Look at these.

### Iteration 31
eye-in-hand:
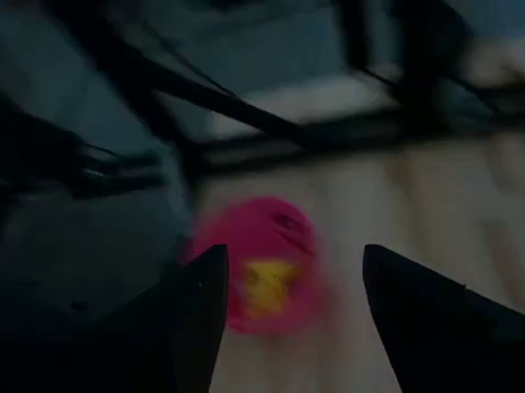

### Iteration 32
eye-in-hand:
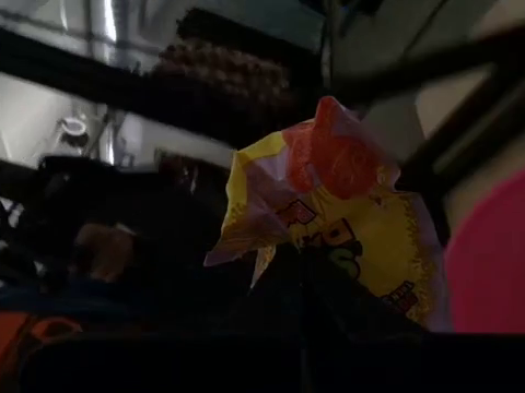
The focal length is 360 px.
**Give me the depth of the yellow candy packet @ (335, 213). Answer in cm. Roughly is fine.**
10

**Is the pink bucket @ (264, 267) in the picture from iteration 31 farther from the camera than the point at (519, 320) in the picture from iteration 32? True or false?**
true

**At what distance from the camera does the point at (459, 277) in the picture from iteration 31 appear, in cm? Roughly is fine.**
40

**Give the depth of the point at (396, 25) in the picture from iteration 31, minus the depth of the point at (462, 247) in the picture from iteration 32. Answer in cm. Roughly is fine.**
19

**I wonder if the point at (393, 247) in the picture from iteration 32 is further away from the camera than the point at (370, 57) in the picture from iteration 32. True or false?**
false

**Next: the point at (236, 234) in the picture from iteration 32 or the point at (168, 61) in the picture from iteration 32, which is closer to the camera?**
point at (236, 234) in the picture from iteration 32

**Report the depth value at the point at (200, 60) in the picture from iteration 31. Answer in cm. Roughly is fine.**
252

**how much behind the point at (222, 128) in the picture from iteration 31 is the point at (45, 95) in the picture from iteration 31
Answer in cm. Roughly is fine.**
231

